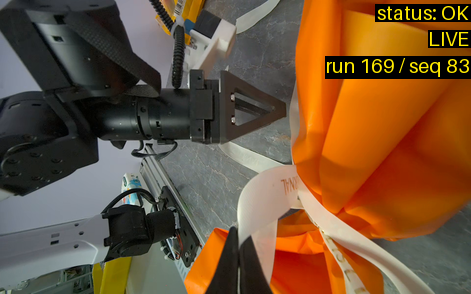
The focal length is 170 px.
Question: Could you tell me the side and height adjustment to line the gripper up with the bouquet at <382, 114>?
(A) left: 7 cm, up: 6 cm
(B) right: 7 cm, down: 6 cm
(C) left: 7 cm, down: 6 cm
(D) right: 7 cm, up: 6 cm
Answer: (D) right: 7 cm, up: 6 cm

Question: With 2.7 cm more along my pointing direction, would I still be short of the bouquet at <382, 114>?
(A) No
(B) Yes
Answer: (A) No

